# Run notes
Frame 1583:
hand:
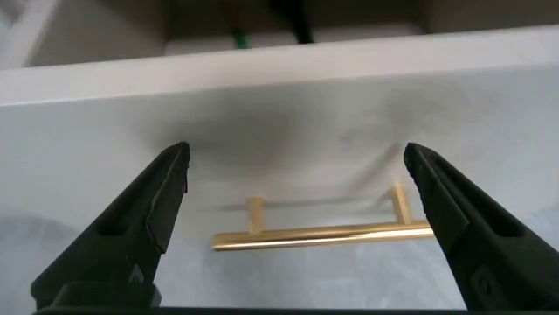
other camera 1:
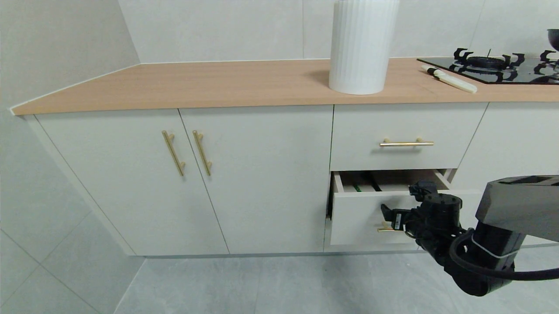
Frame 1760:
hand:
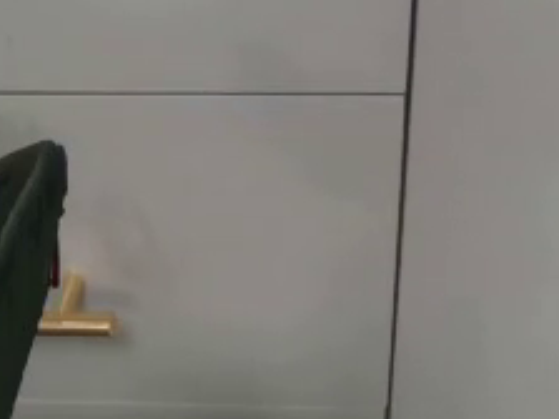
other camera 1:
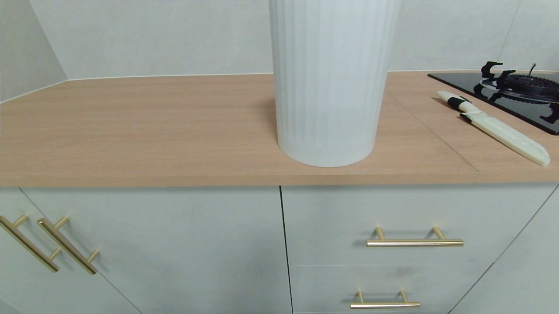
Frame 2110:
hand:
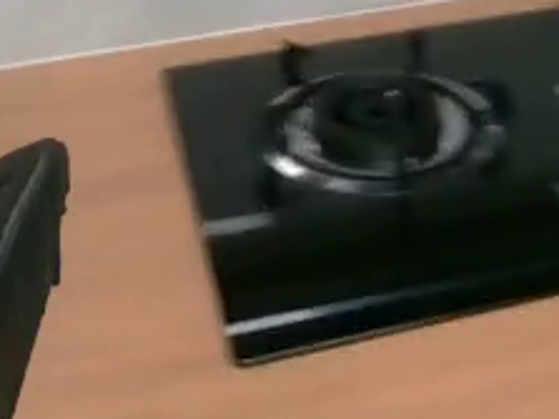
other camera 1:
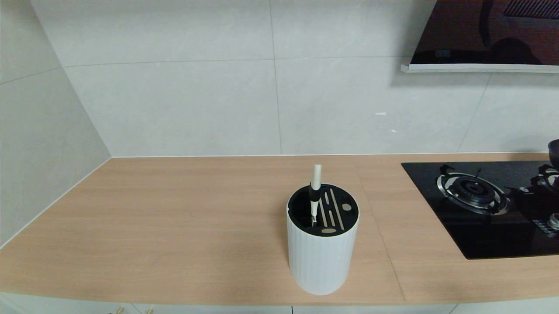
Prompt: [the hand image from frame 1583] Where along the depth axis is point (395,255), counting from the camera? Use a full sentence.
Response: Point (395,255) is at a depth of 0.600 m.

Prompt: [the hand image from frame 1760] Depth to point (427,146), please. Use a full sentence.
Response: The distance between the lens and point (427,146) is 0.337 m.

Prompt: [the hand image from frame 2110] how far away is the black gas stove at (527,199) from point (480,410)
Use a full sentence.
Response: The actual distance between point (480,410) and the black gas stove at (527,199) is close to 0.210 m.

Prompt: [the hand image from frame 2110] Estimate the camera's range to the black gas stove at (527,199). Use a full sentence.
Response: Seen from the camera, the black gas stove at (527,199) lies at a depth of 0.641 m.

